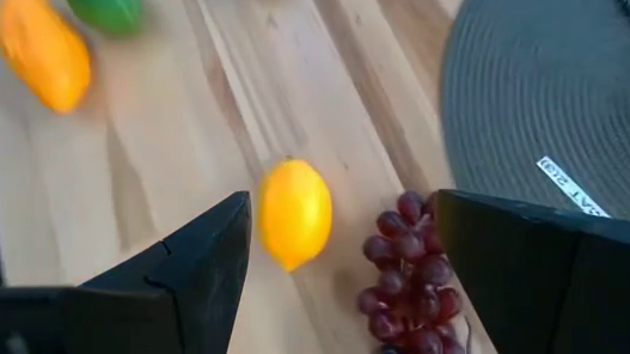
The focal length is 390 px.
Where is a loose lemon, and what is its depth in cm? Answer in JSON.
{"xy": [293, 212], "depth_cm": 23.5}
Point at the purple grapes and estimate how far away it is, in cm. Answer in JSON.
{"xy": [405, 258], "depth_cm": 22.3}
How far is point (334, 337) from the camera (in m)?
0.257
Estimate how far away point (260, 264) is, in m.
0.275
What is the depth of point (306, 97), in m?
0.295
